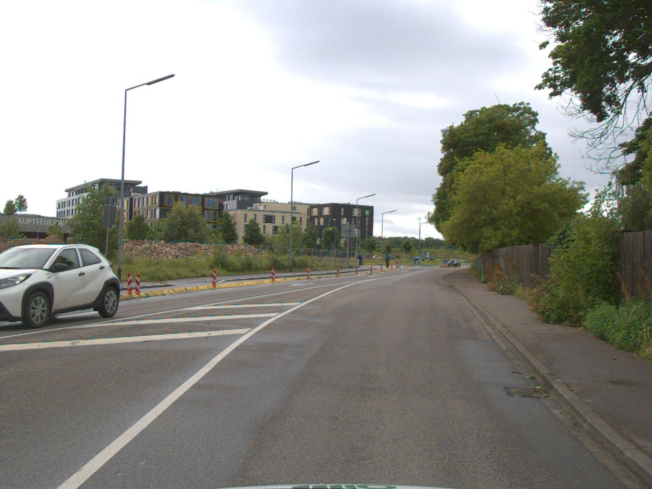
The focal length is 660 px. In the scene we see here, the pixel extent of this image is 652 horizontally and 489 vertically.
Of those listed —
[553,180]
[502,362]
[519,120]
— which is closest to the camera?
[502,362]

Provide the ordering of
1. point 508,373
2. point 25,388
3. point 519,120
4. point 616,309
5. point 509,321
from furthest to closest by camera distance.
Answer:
point 519,120
point 509,321
point 616,309
point 508,373
point 25,388

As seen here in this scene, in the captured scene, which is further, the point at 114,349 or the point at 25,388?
the point at 114,349

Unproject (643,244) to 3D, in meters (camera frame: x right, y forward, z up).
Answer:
(6.29, 13.22, 0.00)

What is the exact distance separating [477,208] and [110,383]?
38471mm

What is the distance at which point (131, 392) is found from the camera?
6.73 meters

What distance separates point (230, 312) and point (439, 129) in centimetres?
3786

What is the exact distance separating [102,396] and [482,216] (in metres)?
35.9

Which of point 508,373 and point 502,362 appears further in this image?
point 502,362

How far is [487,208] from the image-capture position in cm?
4066

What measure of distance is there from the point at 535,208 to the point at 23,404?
41.5 meters

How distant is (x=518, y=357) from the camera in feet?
35.5

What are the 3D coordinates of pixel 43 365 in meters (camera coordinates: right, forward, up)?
(-3.46, 7.98, -1.41)

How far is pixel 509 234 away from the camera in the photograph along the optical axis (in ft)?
132

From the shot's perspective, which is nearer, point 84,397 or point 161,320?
point 84,397

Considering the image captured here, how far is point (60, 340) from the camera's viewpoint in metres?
9.98

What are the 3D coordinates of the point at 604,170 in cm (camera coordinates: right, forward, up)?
(1141, 2732, 289)

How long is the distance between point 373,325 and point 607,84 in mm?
19982

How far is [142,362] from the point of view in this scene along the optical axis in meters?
8.63

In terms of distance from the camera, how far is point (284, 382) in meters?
7.84

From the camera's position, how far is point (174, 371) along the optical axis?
8.09 meters

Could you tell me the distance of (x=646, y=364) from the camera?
957 centimetres

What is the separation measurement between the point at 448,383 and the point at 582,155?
924 inches
